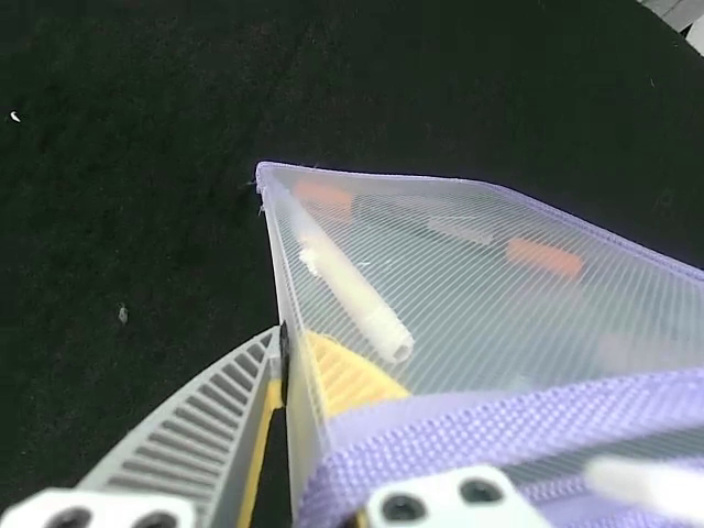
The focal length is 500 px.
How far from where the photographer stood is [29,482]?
0.236 m

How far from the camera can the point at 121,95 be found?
25.3 centimetres

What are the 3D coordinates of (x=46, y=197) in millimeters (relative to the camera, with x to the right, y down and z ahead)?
(-148, -32, 241)

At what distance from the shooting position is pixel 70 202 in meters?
0.243

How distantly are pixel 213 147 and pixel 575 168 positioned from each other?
0.230 meters

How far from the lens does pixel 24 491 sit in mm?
236

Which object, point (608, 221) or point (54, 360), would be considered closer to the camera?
point (54, 360)

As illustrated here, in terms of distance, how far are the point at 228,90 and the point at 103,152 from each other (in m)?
0.072

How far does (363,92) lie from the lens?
0.290 m

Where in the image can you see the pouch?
(495, 297)

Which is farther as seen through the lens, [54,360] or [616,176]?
[616,176]

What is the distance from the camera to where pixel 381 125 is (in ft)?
0.957

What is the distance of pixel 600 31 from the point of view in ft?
1.083

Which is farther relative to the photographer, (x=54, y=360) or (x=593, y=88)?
(x=593, y=88)

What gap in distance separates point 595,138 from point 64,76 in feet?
1.039

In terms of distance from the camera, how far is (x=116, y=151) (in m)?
0.250

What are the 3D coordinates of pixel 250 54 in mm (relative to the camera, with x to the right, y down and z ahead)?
(-56, -115, 274)

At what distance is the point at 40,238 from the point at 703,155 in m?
0.416
